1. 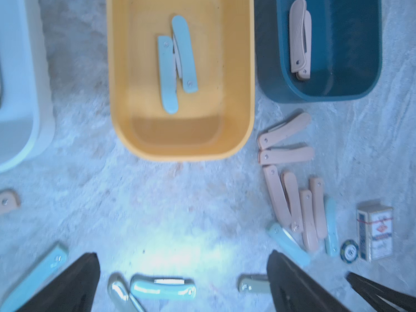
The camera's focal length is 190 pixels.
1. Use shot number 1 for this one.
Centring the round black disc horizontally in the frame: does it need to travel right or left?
Left.
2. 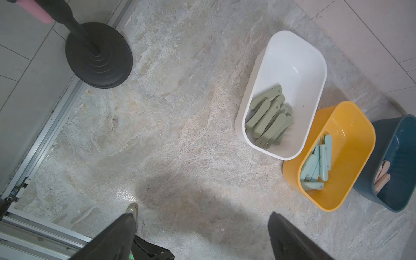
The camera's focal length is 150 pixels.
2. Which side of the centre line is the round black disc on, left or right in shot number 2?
Left.
